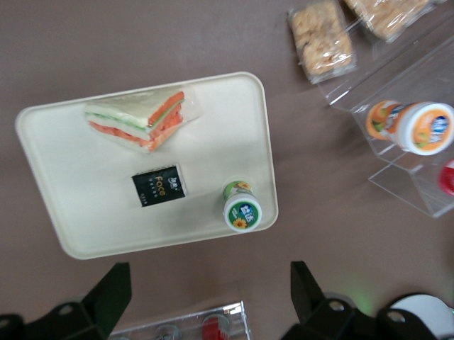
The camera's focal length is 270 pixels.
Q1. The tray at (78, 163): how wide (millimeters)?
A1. ~269 millimeters

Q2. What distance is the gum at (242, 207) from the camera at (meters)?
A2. ~0.387 meters

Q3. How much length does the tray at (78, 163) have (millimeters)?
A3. ~387 millimeters

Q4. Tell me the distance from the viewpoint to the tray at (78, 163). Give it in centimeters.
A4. ~43.9 centimeters

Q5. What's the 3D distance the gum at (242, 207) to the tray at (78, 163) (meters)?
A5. ~0.275 meters

